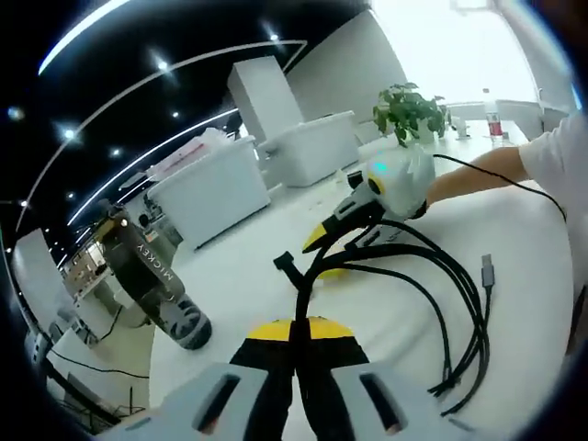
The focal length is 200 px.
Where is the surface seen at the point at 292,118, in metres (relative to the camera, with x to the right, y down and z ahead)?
(-0.136, -1.706, 2.785)

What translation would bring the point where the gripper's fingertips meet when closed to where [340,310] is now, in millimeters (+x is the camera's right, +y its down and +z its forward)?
(49, 52, 87)

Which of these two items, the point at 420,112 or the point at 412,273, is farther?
the point at 420,112

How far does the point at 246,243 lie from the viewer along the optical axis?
0.505m

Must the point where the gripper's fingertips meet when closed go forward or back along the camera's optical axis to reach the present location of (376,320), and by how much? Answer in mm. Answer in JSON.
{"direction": "forward", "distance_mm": 53}

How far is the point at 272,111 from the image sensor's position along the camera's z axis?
2.609 m

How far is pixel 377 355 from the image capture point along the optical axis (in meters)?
0.141

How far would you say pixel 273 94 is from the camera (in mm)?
2552

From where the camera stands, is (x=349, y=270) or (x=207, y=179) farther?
(x=207, y=179)

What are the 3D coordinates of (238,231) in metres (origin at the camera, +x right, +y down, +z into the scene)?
(-0.213, 0.023, 0.636)

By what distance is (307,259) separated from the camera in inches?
13.14

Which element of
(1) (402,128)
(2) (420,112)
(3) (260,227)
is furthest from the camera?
(1) (402,128)

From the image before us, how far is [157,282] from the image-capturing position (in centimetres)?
17.0

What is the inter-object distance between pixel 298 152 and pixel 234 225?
37.1cm

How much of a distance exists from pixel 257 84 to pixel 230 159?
2693mm

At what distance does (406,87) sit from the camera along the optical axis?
2.212 ft

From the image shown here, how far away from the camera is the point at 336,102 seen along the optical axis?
2.982 metres

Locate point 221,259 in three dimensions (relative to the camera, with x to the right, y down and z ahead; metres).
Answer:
(-0.210, 0.094, 0.477)

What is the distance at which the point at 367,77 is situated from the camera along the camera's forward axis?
7.179 ft

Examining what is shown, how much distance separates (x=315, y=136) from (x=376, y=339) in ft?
2.353

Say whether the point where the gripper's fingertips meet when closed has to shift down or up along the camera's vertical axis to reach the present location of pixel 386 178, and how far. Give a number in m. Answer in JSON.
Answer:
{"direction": "up", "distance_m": 0.097}

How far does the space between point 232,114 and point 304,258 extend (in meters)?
5.444

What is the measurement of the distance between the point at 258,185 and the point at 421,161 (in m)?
0.616

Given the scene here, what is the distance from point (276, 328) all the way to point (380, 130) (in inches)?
39.38

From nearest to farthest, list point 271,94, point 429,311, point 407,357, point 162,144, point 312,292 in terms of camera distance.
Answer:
1. point 407,357
2. point 429,311
3. point 312,292
4. point 271,94
5. point 162,144

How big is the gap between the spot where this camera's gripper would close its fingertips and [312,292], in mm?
141

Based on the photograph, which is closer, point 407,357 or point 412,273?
point 407,357
